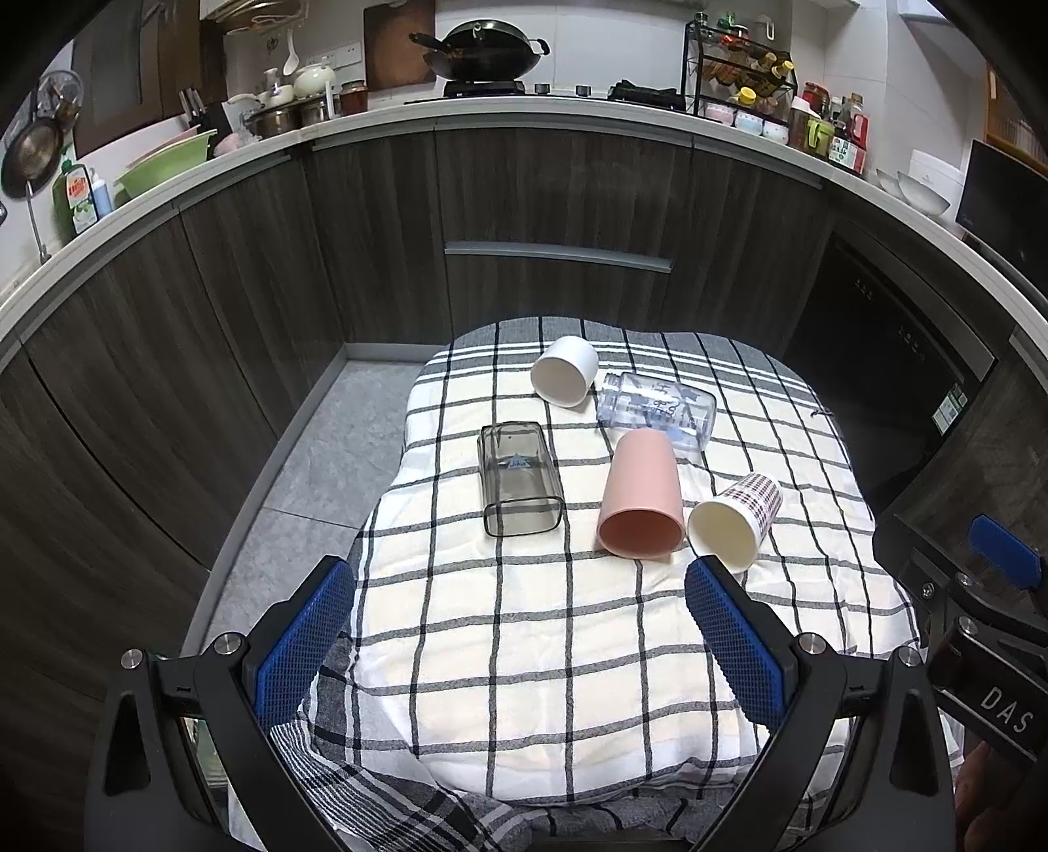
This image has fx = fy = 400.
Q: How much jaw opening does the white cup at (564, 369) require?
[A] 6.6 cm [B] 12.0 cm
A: A
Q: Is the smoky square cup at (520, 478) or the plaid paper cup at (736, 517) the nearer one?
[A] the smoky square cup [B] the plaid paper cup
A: B
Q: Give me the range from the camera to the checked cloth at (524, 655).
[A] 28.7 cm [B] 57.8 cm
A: A
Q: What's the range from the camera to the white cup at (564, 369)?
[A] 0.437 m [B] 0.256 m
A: A
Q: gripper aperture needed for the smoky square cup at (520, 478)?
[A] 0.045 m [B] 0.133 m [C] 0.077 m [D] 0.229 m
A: C
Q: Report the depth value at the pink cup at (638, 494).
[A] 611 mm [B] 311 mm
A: B
